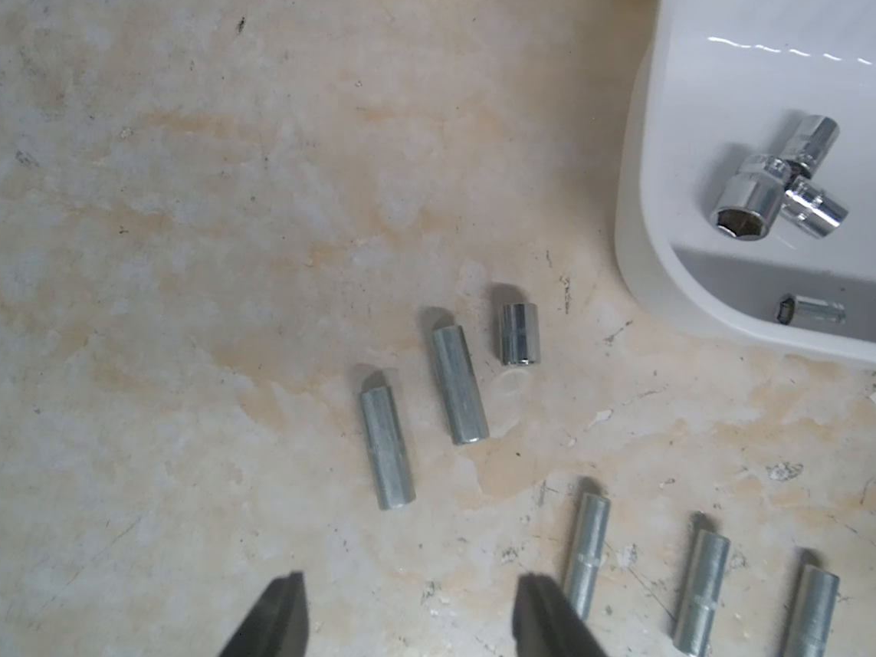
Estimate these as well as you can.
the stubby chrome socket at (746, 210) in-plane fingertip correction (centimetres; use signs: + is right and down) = (+13.8, -2.4)
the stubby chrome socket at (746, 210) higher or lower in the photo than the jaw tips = higher
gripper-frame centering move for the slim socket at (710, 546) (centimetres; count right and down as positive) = (+11.9, +9.0)
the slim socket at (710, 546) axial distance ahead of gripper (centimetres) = 8.6
